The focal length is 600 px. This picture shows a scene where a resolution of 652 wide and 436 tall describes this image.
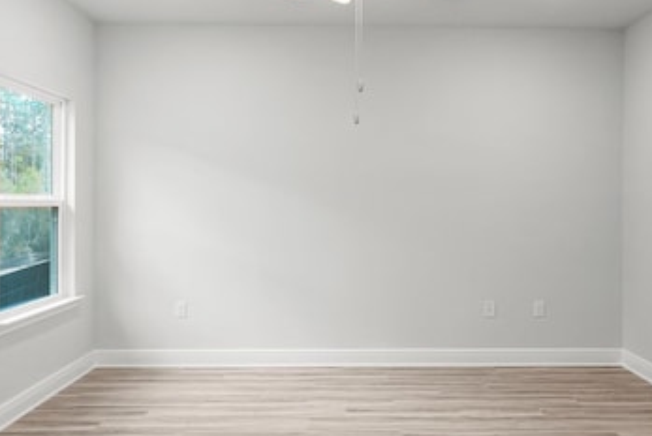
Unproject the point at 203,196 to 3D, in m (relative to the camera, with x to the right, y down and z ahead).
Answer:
(-0.90, -0.17, 4.50)

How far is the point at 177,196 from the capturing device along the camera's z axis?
177 inches

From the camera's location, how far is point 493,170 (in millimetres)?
4442

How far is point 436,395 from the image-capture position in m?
3.80

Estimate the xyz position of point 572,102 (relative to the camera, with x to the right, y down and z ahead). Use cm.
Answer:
(188, -88, 441)

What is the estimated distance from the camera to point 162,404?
3.70m

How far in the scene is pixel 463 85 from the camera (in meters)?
4.44

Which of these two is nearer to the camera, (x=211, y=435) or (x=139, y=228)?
(x=211, y=435)

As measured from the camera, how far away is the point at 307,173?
4.48 metres

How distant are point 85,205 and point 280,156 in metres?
1.44

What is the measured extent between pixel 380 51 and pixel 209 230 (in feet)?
6.09

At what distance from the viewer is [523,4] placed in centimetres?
388

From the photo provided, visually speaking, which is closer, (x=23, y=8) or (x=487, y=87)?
(x=23, y=8)

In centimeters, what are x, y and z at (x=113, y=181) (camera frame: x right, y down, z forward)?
(-157, -28, 451)

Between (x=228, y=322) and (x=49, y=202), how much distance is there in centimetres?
149

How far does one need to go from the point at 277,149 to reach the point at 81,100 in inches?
55.5

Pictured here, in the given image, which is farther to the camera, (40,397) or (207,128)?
(207,128)

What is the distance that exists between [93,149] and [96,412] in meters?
1.91

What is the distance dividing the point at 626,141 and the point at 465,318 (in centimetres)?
180

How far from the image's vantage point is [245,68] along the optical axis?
4.46 metres

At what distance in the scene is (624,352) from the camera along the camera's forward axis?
14.4 feet
